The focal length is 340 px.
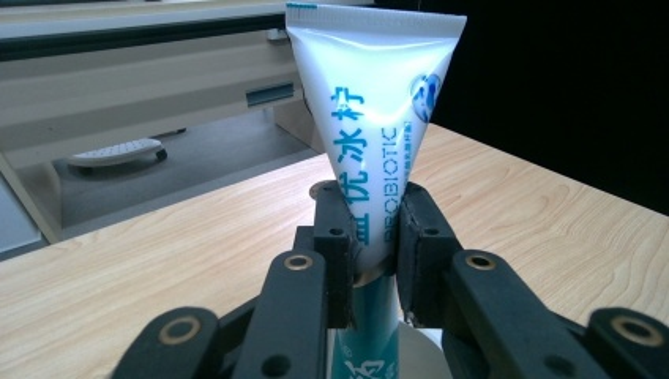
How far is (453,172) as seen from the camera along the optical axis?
0.428m

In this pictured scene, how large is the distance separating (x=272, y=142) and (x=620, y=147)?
4.902 ft

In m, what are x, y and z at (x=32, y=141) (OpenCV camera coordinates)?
(-0.926, -0.148, 1.041)

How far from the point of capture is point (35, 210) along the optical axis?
3.643 ft

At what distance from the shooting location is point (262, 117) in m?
2.146

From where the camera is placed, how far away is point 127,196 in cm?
145.9

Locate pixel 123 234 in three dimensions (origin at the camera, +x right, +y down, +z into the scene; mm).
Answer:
(-214, 46, 346)

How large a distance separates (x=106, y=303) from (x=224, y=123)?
6.334 feet

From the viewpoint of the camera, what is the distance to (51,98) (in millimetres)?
1017

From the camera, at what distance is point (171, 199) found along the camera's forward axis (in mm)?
1425

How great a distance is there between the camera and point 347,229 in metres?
0.080

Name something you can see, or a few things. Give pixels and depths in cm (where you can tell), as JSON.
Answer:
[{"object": "table", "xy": [156, 269], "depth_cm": 30.5}, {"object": "tube", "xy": [371, 158], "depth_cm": 8.6}, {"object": "keyboard", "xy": [115, 152]}, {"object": "desk", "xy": [156, 86], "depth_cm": 116.1}]

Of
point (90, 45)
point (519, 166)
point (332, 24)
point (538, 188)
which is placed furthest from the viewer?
point (90, 45)

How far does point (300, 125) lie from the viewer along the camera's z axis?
1808 millimetres

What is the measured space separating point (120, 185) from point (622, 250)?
173.2cm

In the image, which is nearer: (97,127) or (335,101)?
(335,101)

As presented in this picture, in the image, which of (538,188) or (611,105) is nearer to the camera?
(538,188)

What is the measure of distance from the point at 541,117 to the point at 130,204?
4.848ft
